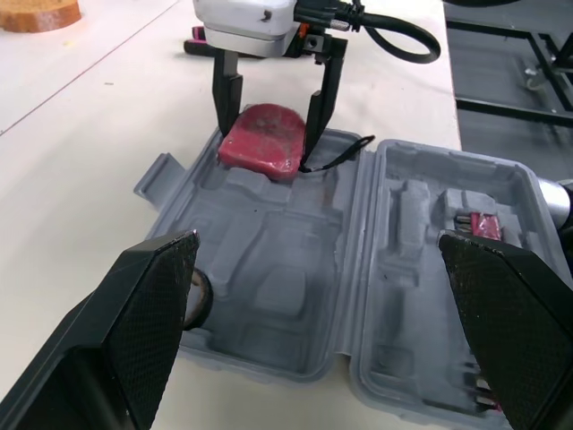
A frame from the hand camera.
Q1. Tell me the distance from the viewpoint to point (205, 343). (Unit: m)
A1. Somewhere near 0.174 m.

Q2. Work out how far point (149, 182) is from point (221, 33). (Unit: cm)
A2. Close to 10.4 cm.

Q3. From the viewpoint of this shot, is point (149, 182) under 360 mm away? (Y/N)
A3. Y.

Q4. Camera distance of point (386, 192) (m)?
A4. The depth is 0.251 m.

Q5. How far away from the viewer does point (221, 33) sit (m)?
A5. It's roughly 0.169 m from the lens.

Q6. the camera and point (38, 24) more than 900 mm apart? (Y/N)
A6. N.

